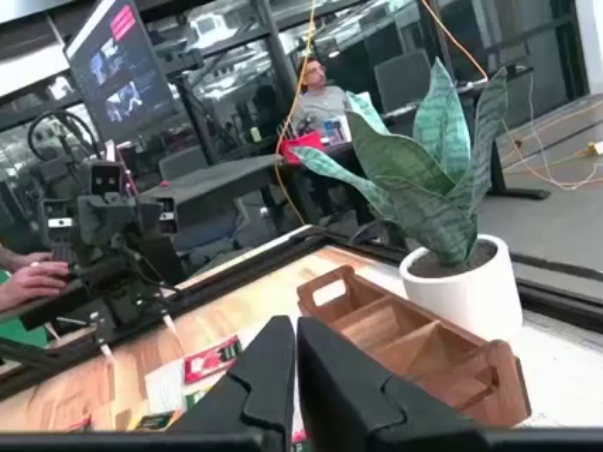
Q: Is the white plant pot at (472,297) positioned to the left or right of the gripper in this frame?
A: For alignment with the white plant pot, the direction of travel is right.
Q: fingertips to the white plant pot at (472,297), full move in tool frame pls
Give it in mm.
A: Measured from the fingertips in the tool frame, the white plant pot at (472,297) lies 162mm right, 104mm down and 237mm forward.
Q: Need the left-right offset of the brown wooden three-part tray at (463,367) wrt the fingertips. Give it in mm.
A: The left/right displacement of the brown wooden three-part tray relative to the tool tip is 121mm right.
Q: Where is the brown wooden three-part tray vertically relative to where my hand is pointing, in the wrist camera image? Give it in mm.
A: Relative to where the jaws point in the wrist view, the brown wooden three-part tray is 113mm down.
